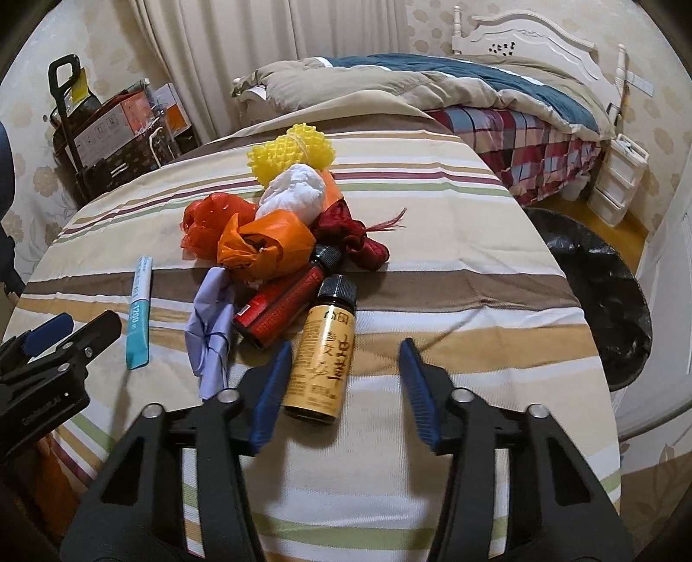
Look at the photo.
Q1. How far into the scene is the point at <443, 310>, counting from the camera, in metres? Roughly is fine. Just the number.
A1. 0.14

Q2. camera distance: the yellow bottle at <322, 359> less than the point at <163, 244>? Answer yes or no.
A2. yes

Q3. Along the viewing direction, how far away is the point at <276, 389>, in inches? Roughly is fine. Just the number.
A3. 3

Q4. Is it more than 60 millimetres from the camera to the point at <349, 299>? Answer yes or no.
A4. yes

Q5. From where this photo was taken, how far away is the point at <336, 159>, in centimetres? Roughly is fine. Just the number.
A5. 26

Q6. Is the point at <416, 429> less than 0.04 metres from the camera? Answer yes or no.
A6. no

